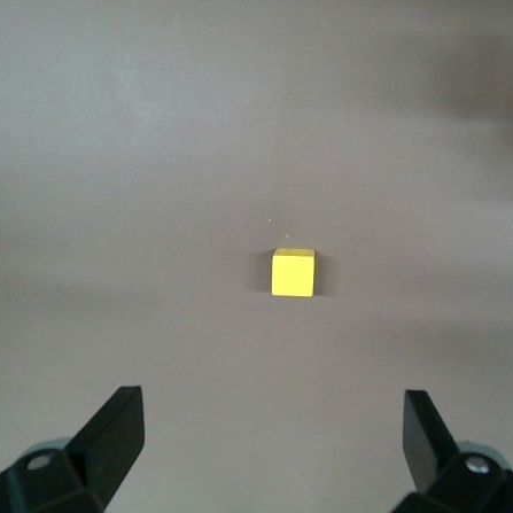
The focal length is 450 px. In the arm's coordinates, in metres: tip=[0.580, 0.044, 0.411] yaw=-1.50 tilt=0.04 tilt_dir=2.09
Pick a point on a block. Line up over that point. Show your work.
Block: pixel (294, 274)
Spot straight below the gripper: (307, 242)
Gap right in the image: about -0.014 m
Gap up in the image: about -0.032 m
Image right, in the arm's axes = (cos(yaw), sin(yaw)) = (cos(-1.50), sin(-1.50)) = (0.071, -0.997)
Image up, in the arm's axes = (-sin(yaw), cos(yaw)) = (0.997, 0.071)
Move = gap right * image right + gap up * image up = -0.014 * (0.071, -0.997) + (-0.032) * (0.997, 0.071) = (-0.033, 0.012) m
Target = tip + move = (0.580, 0.044) + (-0.033, 0.012) = (0.547, 0.056) m
Length of the move = sqrt((-0.033)^2 + 0.012^2) = 0.035 m
Lined up already (within 0.02 m)? 0.035 >= 0.02, so no
